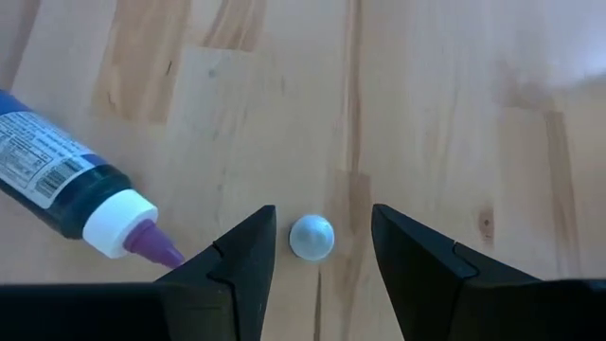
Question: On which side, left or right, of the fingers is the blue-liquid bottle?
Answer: Left.

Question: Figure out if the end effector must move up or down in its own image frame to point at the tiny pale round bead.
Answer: Down.

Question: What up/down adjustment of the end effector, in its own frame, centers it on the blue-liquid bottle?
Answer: 0.005 m up.

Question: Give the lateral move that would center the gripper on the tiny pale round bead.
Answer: 0.006 m to the left.

